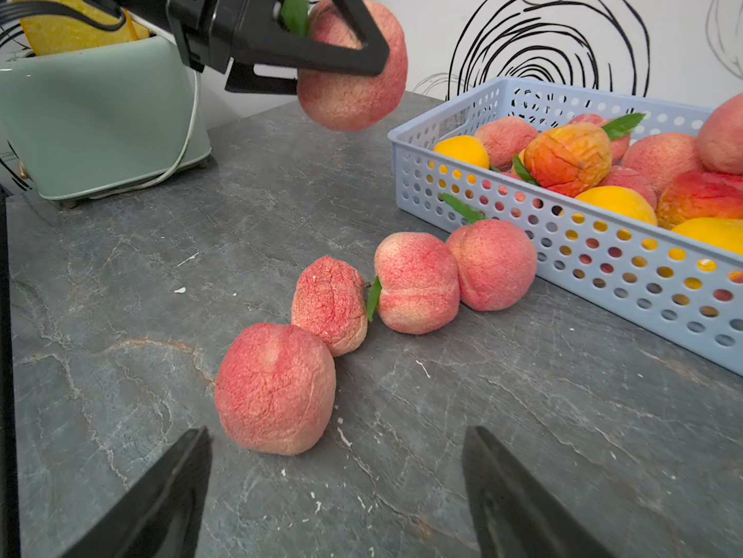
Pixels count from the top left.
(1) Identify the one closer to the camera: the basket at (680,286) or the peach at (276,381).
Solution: peach
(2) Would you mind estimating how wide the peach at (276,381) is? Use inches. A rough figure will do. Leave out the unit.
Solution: 3
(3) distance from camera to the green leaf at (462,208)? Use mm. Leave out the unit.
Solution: 288
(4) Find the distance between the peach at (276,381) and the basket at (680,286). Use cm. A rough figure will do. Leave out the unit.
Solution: 27
